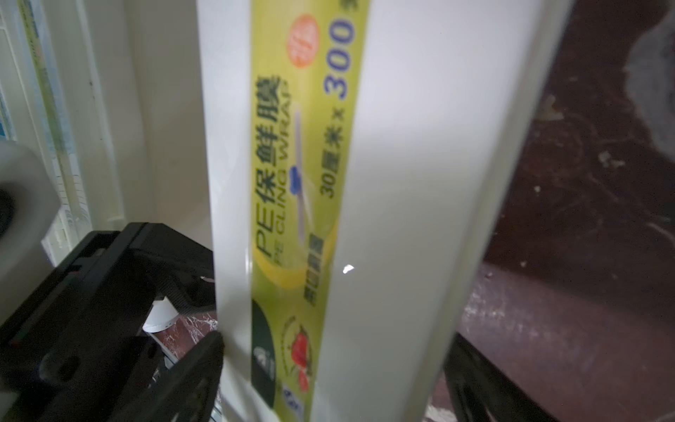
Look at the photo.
Quick one: gripper-relative move to the label at pixel (308,36), all three components, in cm? Number only. Use signs: + is right and down and forward.
[-0.6, -9.6, -0.3]

